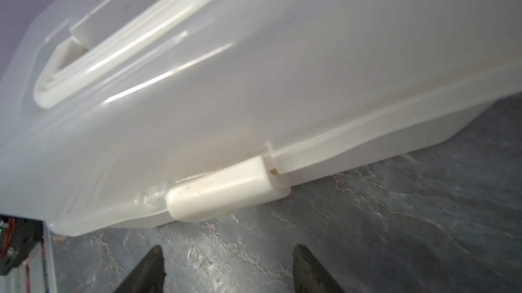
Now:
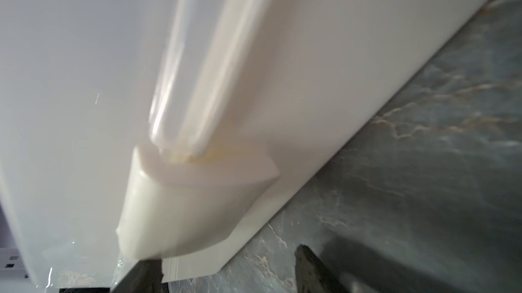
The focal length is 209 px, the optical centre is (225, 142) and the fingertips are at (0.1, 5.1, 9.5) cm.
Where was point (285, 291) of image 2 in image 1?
[227, 251]
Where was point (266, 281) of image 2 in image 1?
[208, 241]
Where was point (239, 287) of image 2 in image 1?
[174, 241]
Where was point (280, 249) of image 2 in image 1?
[231, 223]
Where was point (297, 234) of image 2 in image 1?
[250, 217]
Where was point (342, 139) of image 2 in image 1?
[315, 176]
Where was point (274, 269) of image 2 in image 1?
[220, 235]
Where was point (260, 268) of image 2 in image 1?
[205, 231]
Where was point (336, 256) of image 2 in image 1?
[276, 238]
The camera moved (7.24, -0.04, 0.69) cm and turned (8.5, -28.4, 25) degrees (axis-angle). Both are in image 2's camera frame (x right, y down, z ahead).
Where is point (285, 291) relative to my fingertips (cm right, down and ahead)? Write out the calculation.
In image 1: (227, 251)
Lens distortion: small
Without the rotation = (227, 251) rotated by (-8.5, 28.4, -25) degrees = (419, 282)
Parallax in x = 419 - 285 = 134 px
Pixels from centre = 419 - 225 = 194 px
Depth = (focal length · move right - pixels from centre · move ahead) / parallax = (209 · 7.24 - 194 · 0.69) / 134 = (1513.16 - 133.86) / 134 = 1379.3 / 134 = 10.3 cm
Right of the camera ≈ 3.0 cm
Down from the camera ≈ 6.9 cm
Offset = (right, down, depth) - fingertips = (3.0, 6.9, 10.3) - (0.1, 5.1, 9.5) = (2.9, 1.8, 0.8) cm
Is that point where the fingertips would close? no
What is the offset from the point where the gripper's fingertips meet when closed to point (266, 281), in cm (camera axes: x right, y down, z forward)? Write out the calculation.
In image 1: (208, 241)
Lens distortion: small
Without the rotation = (208, 241) rotated by (-8.5, 28.4, -25) degrees = (383, 272)
Parallax in x = 383 - 266 = 117 px
Pixels from centre = 383 - 225 = 158 px
Depth = (focal length · move right - pixels from centre · move ahead) / parallax = (209 · 7.24 - 158 · 0.69) / 117 = (1513.16 - 109.02) / 117 = 1404.14 / 117 = 12.0 cm
Right of the camera ≈ 2.3 cm
Down from the camera ≈ 7.5 cm
Offset = (right, down, depth) - fingertips = (2.3, 7.5, 12.0) - (0.1, 5.1, 9.5) = (2.2, 2.4, 2.5) cm
Is that point where the fingertips would close? no
